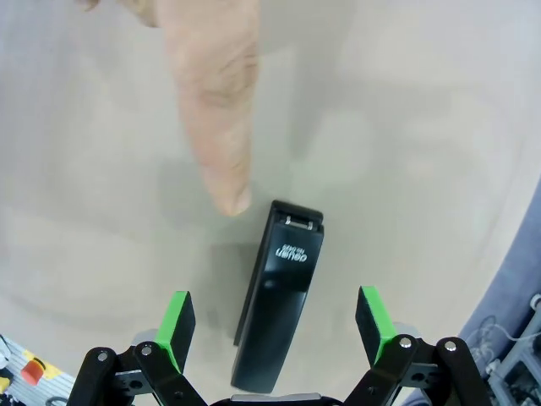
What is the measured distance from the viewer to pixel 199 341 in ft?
0.753

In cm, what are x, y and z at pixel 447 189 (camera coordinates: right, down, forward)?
(11.7, -1.3, 18.2)

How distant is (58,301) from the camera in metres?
0.228

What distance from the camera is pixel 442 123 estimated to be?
16.8 cm

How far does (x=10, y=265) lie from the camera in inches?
8.65

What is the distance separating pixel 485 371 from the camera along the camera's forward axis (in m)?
1.441

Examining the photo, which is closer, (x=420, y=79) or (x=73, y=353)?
(x=420, y=79)

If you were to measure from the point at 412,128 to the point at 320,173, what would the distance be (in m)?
0.065

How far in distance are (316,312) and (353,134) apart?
0.419ft

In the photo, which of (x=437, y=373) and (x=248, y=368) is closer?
(x=437, y=373)

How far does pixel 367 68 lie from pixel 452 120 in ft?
0.213

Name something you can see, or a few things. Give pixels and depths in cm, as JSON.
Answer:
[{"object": "stapler", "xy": [281, 297], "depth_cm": 16.4}]

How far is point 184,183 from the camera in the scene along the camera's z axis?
18.7cm

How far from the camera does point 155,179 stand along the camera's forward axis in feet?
0.615

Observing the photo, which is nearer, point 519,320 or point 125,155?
point 125,155

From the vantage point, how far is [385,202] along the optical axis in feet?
0.612

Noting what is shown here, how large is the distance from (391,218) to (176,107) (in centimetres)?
15.2

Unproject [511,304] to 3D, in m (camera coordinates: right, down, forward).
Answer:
(1.346, 0.537, 1.281)
